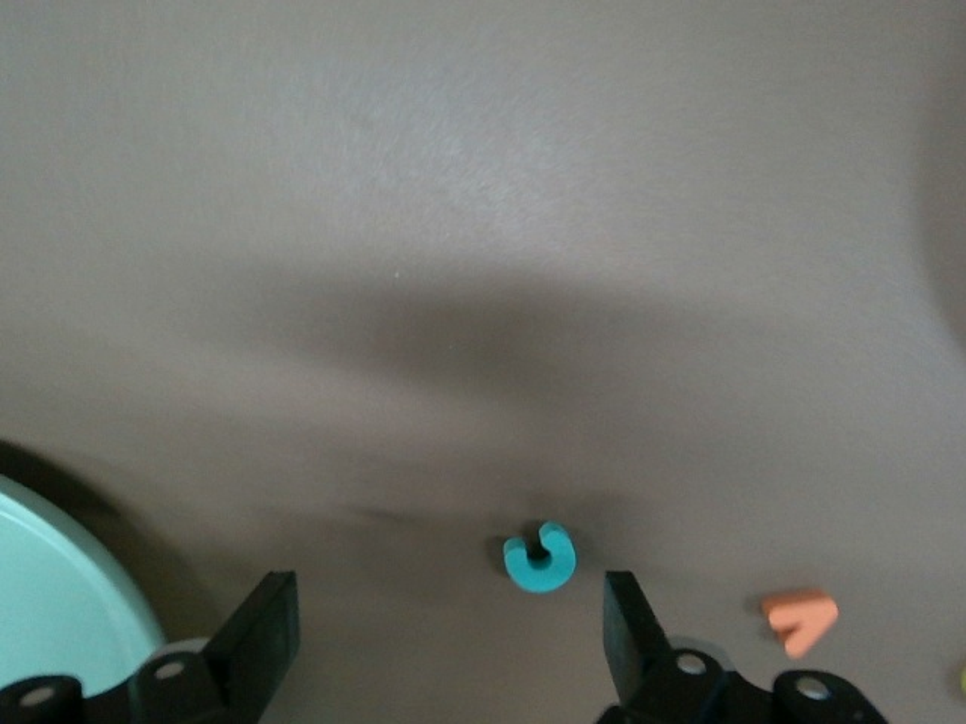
How far are you from the green plate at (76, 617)? Measure from the fingertips.
[A] 140mm
[B] 72mm
A
